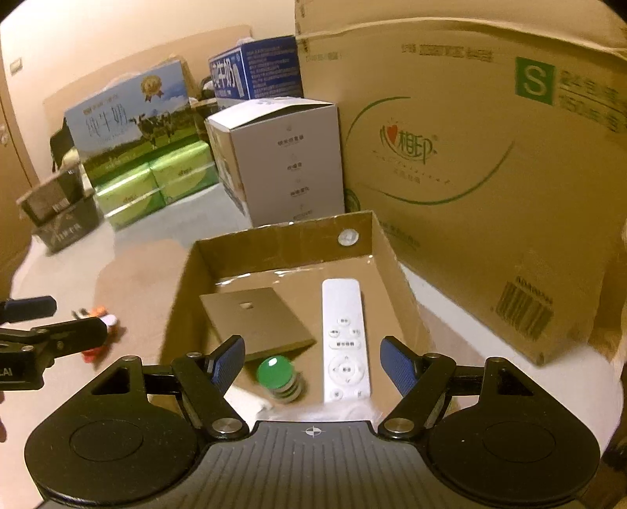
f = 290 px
Compared with the flat gold-brown square router @ (255, 321), is the white product box @ (290, 161) farther from the camera? Return a boolean.
Answer:
true
what depth is the open cardboard tray @ (282, 242) at
Answer in mm.
Answer:
approx. 337 millimetres
Depth-wise, the green lid @ (276, 372) or pixel (495, 114): which comes first?
Answer:
pixel (495, 114)
Which of the big brown shipping carton @ (471, 164) and the white remote @ (344, 340) is at the greater distance from the camera?
Answer:
the white remote
